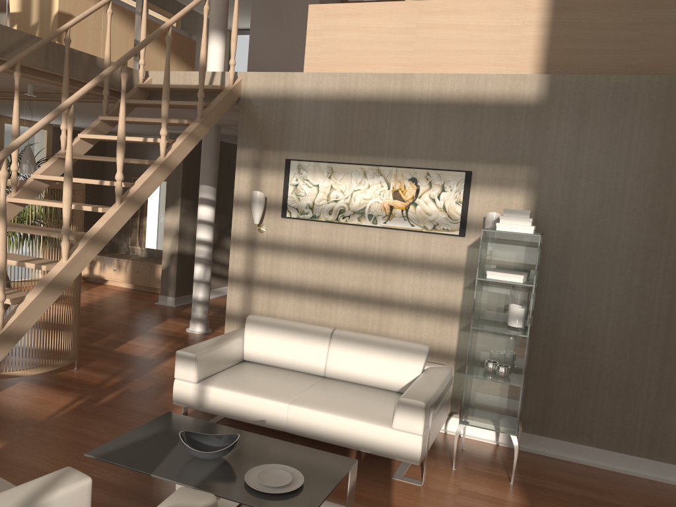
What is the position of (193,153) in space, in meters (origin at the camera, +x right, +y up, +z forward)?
(-2.00, 1.39, 8.13)

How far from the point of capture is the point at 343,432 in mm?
3618

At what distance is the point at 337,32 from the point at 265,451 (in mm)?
3359

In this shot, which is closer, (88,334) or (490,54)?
(490,54)

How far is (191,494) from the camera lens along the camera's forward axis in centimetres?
220

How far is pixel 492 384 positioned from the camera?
4.10 m

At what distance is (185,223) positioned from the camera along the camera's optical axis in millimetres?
8131

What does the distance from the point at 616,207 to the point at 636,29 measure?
1253 millimetres

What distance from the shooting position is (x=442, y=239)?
14.6 ft

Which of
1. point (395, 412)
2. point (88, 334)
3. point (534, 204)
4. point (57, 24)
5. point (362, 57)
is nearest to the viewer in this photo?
point (395, 412)

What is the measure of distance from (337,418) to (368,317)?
47.4 inches

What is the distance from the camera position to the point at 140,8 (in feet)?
17.3

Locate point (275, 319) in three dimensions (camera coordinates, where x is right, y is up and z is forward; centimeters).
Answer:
(-48, -51, 454)

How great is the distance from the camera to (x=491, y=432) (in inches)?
173

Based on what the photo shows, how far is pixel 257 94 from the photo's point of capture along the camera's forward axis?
4.93 m

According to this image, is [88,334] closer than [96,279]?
Yes

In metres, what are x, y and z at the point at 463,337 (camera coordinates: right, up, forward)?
(0.95, -0.63, 4.43)

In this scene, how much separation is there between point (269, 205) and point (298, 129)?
2.23 feet

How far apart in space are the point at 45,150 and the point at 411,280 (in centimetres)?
662

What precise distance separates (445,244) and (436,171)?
0.56m

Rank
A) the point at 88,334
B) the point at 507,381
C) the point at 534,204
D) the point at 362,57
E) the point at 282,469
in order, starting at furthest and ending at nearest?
the point at 88,334
the point at 362,57
the point at 534,204
the point at 507,381
the point at 282,469

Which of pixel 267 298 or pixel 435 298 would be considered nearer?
pixel 435 298

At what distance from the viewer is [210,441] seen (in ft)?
10.5
